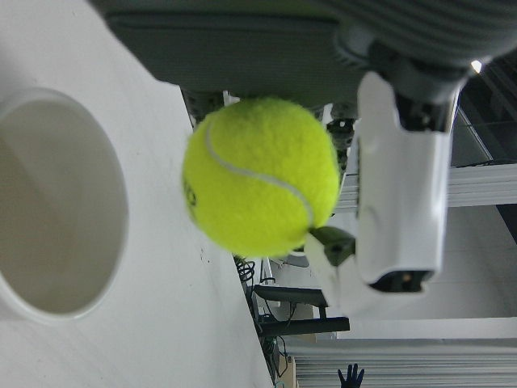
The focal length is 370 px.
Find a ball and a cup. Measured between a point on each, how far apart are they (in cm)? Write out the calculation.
Ball: pixel (260, 173), depth ≈ 10.3 cm
Cup: pixel (56, 203), depth ≈ 20.2 cm
Gap across the image ≈ 11.1 cm
Depth gap = 20.2 - 10.3 = 9.9 cm
Total distance = √(gap across the image² + depth gap²) = √(11.1² + 9.9²) = 14.9 cm
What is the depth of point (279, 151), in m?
0.104
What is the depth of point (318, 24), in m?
0.075
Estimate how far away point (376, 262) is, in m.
0.081
